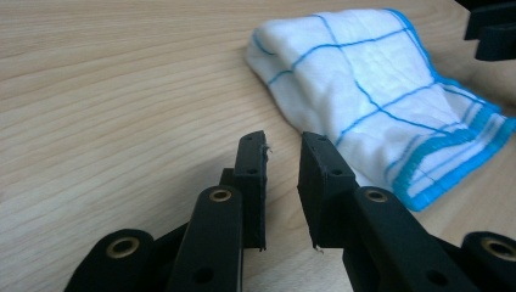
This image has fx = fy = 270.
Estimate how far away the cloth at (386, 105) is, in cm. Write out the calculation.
True span ≈ 12.9 cm
Opposite edges: (294, 19), (462, 177)
Span in pixels = √((462 − 294)² + (177 − 19)²) = 231 px
Distance from the camera = focal length × true span ÷ span in pixels = 270 × 12.9 ÷ 231 = 15.1 cm
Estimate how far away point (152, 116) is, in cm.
12.6
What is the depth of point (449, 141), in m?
0.139
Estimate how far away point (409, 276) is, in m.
0.046
